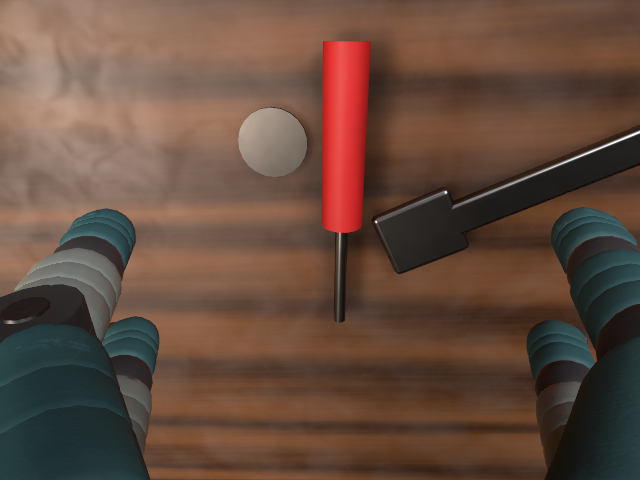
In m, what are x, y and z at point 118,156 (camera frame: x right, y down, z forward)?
(-0.121, -0.050, 0.253)

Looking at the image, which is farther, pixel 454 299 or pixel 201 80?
pixel 454 299

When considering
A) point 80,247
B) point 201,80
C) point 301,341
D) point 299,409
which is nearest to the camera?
point 80,247

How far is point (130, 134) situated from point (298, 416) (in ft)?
0.805

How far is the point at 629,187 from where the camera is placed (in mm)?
250

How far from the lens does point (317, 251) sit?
27.6cm

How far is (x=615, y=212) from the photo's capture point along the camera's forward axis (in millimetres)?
257

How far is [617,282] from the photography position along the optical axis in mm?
80

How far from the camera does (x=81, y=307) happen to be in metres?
0.073

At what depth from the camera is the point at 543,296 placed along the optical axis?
0.285 metres

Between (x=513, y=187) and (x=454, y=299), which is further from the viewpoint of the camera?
(x=454, y=299)

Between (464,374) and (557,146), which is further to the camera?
(464,374)

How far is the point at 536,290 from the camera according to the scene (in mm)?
283

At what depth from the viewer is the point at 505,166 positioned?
9.73 inches

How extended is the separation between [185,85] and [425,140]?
13.9 centimetres

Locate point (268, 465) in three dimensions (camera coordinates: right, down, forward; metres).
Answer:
(-0.045, 0.198, 0.371)

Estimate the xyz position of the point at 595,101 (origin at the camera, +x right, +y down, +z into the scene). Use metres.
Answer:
(0.150, -0.075, 0.230)

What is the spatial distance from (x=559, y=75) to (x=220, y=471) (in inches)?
15.59

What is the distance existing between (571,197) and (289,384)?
0.235m

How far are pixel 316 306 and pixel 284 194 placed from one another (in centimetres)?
8.5

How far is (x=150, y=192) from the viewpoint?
10.34 inches

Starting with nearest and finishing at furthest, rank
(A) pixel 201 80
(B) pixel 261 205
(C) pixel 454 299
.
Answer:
1. (A) pixel 201 80
2. (B) pixel 261 205
3. (C) pixel 454 299

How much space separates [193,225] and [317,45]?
0.434ft
